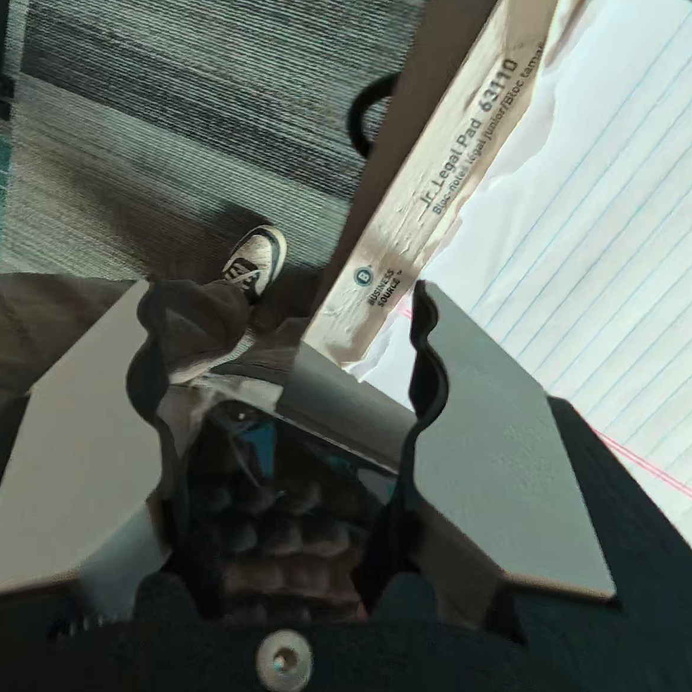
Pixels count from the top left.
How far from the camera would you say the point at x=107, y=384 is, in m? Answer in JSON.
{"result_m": 0.088}

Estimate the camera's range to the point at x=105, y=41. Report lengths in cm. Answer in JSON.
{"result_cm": 95.4}

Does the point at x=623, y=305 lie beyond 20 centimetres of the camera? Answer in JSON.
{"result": false}

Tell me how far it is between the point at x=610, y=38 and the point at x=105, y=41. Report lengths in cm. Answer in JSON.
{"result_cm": 116.5}

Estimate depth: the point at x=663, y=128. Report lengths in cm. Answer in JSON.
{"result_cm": 13.4}

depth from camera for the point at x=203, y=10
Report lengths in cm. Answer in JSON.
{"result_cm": 89.6}

